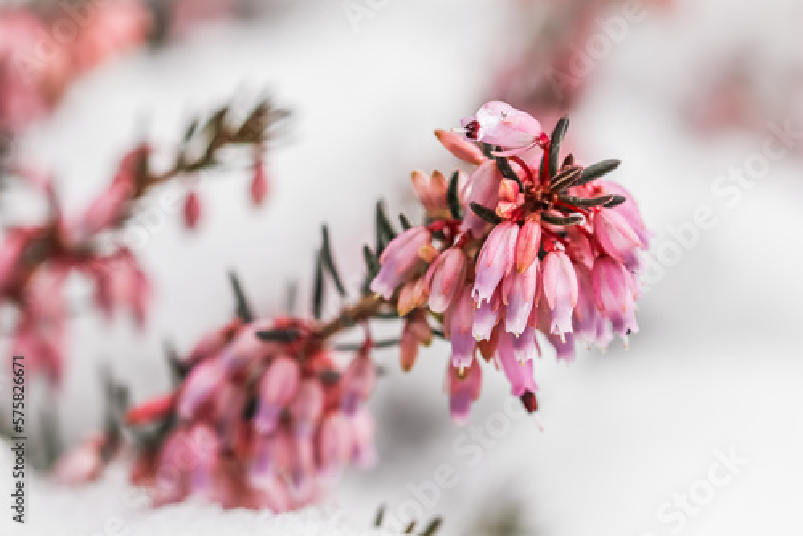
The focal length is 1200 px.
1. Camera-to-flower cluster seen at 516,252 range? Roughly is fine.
9 cm
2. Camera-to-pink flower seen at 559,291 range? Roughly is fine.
9 cm
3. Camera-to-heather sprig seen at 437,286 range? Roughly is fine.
9 cm
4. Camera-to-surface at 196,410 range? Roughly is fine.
12 cm
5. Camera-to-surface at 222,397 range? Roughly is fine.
12 cm
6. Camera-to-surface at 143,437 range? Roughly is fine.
13 cm
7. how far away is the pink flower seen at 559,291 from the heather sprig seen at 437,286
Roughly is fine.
1 cm
